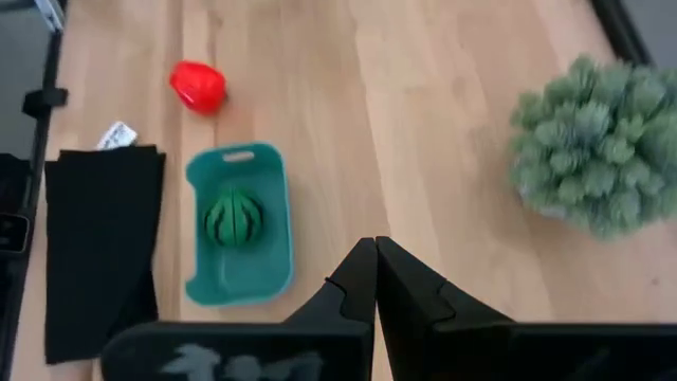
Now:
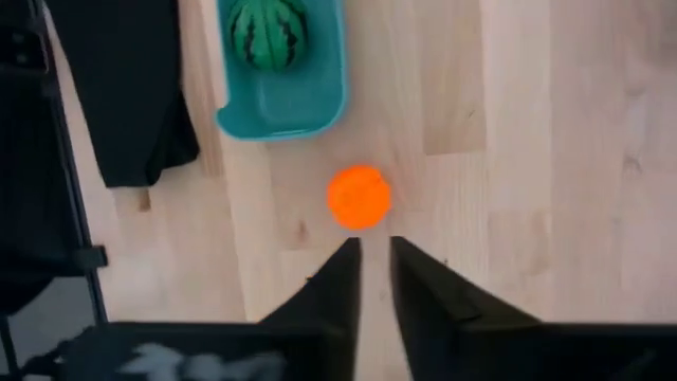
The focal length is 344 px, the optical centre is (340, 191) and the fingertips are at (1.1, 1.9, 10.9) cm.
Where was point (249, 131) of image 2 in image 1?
[210, 299]
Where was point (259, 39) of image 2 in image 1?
[227, 222]
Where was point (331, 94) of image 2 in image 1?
[281, 265]
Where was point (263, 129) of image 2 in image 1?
[223, 297]
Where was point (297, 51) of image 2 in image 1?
[254, 231]
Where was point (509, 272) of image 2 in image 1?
out of view
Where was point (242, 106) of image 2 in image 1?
[206, 277]
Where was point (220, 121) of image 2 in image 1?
[187, 290]
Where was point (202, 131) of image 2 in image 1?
[163, 304]
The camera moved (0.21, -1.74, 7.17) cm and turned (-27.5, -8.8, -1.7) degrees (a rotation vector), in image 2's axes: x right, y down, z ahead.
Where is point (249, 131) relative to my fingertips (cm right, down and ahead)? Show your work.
Match in image 1: (210, 299)
Lens distortion: small
Without the rotation = (210, 299) rotated by (27.5, 8.8, 1.7) degrees = (271, 126)
Shift in x = 271 - 249 = 22 px
Pixels from centre = 271 - 340 = -69 px
Depth = (focal length * move right - pixels from centre * move ahead) / shift = (344 * 0.21 - (-69) * 7.17) / 22 = (72.24 - (-494.73)) / 22 = 566.97 / 22 = 25.8 cm
Right of the camera = (x - centre x) * depth / focal length = (249 - 340) * 25.8 / 344 = -6.8 cm
Down from the camera = (y - centre y) * depth / focal length = (131 - 191) * 25.8 / 344 = -4.5 cm
Offset = (right, down, depth) - fingertips = (-6.8, -4.5, 25.8) - (1.1, 1.9, 10.9) = (-7.9, -6.4, 14.9) cm
If I closed now, would that point be between the fingertips? no
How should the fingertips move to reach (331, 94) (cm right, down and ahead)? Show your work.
Match in image 1: (281, 265)
Lens distortion: small
Without the rotation = (281, 265) rotated by (27.5, 8.8, 1.7) degrees = (335, 95)
Shift in x = 335 - 331 = 4 px, too small to triangulate
Estimated depth ~ 28.5 cm
Right of the camera = (x - centre x) * depth / focal length = (331 - 340) * 28.5 / 344 = -0.7 cm
Down from the camera = (y - centre y) * depth / focal length = (94 - 191) * 28.5 / 344 = -8.0 cm
Offset = (right, down, depth) - fingertips = (-0.7, -8.0, 28.5) - (1.1, 1.9, 10.9) = (-1.8, -9.9, 17.6) cm
If I closed now, would that point be between the fingertips? no
